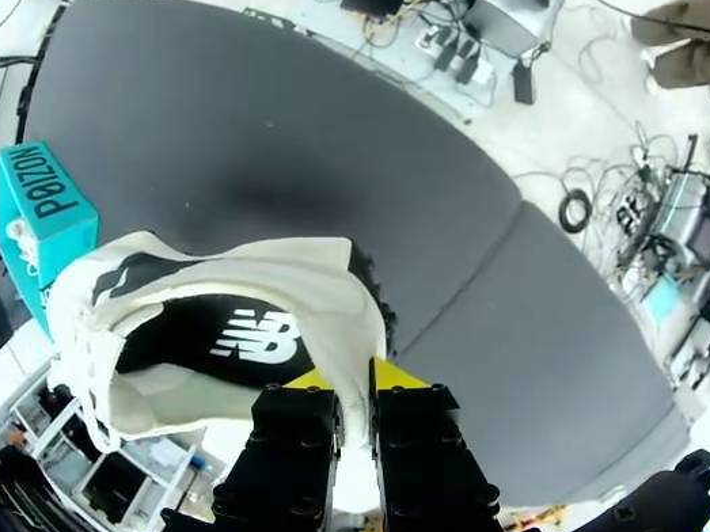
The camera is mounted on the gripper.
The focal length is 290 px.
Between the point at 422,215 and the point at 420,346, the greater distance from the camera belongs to the point at 420,346.
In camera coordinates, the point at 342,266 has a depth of 14 cm.
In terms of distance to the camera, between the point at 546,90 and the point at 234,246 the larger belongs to the point at 546,90.
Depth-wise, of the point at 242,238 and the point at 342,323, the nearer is the point at 342,323.
